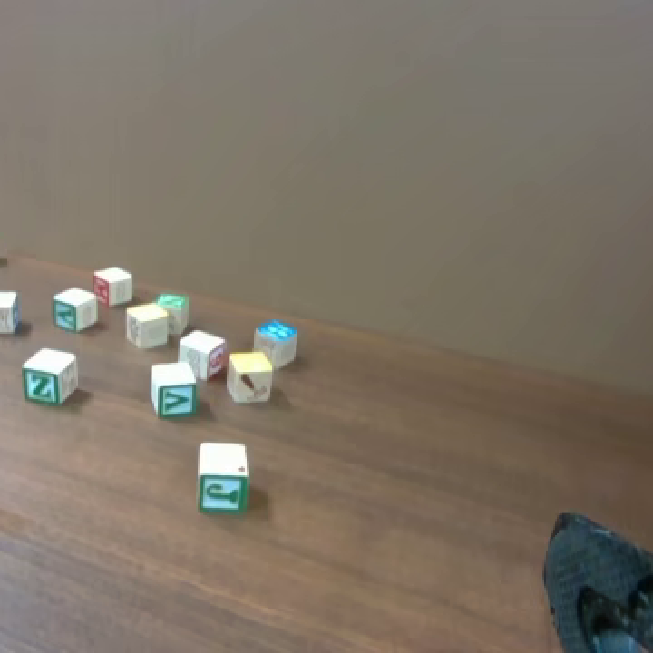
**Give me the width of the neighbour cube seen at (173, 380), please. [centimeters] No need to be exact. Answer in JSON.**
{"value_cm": 3}

